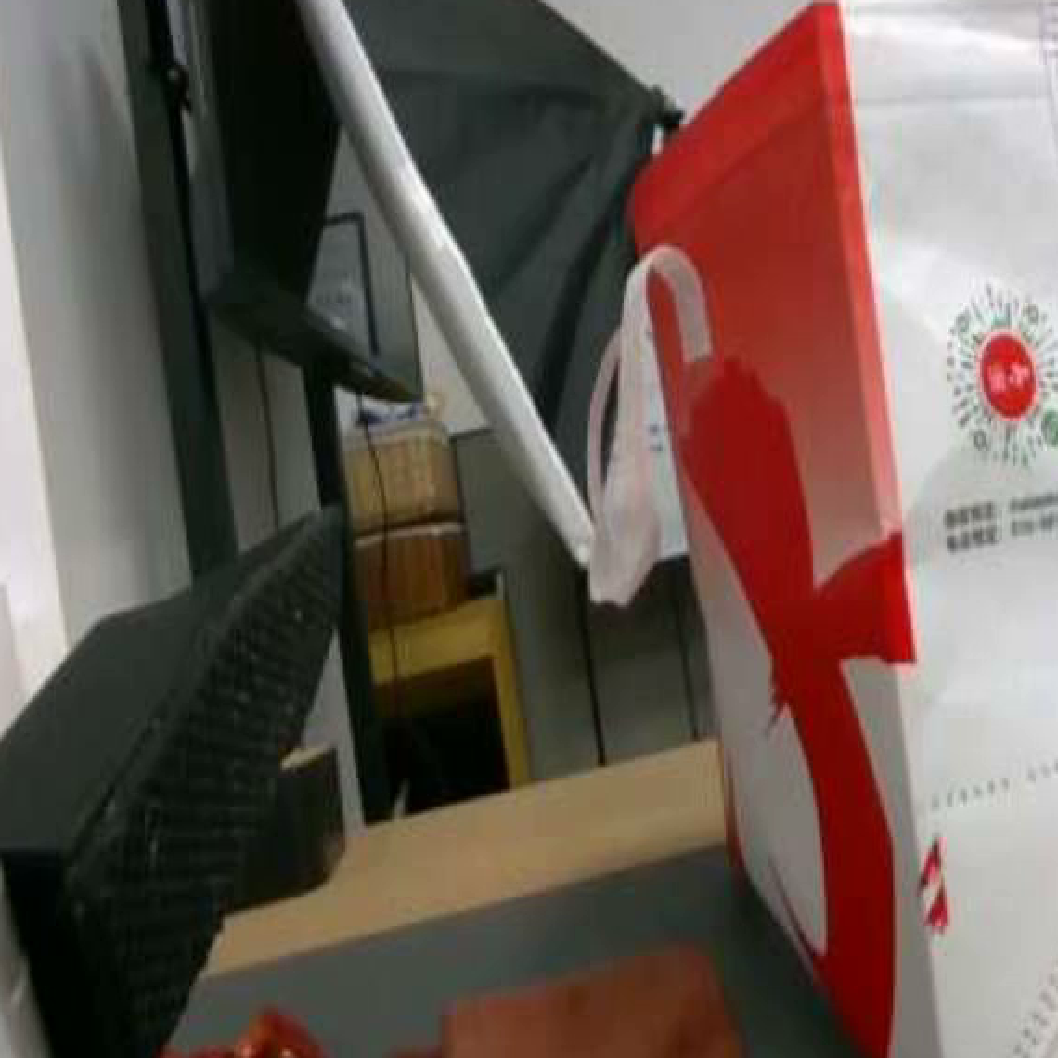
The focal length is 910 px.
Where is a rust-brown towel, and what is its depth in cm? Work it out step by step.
Position in the image: (632, 1036)
Endpoints: (442, 1032), (735, 1032)
Size in pixels = 735 − 442 = 293 px
Physical size ≈ 12.9 cm
Depth = focal length × physical size ÷ size in pixels = 910 × 12.9 ÷ 293 = 40.1 cm
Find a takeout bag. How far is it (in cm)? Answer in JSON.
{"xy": [1016, 270], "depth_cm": 30.0}
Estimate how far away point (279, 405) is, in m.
1.252
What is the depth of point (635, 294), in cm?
37.3
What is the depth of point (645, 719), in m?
2.764
